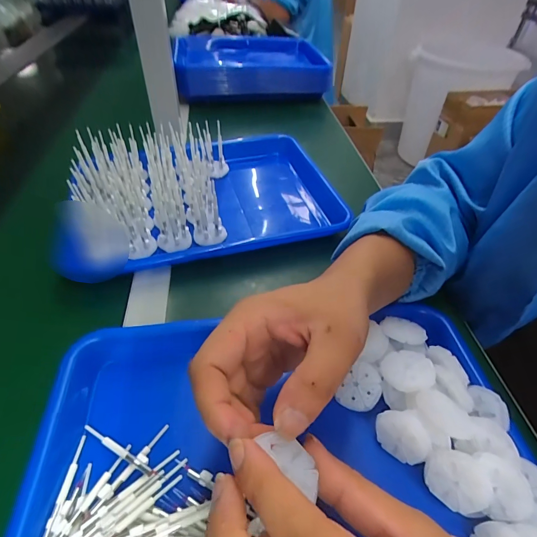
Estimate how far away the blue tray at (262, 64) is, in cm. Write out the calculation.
Endpoints: (174, 70), (331, 64)
Physical span ≈ 36.5 cm
Span in the image = sqrt((331 - 174)^2 + (70 - 64)^2) = 157 px
Focal length ≈ 340 px
Depth = focal length * physical span / span in the image = 340 * 36.5 / 157 = 79.0 cm
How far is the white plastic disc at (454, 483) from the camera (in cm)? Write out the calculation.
Endpoints: (425, 483), (491, 483)
Physical span ≈ 4.2 cm
Span in the image = 491 - 425 = 66 px
Depth = focal length * physical span / span in the image = 340 * 4.2 / 66 = 21.6 cm
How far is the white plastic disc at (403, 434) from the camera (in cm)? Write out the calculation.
Endpoints: (376, 437), (430, 437)
Physical span ≈ 3.8 cm
Span in the image = 430 - 376 = 54 px
Depth = focal length * physical span / span in the image = 340 * 3.8 / 54 = 23.9 cm
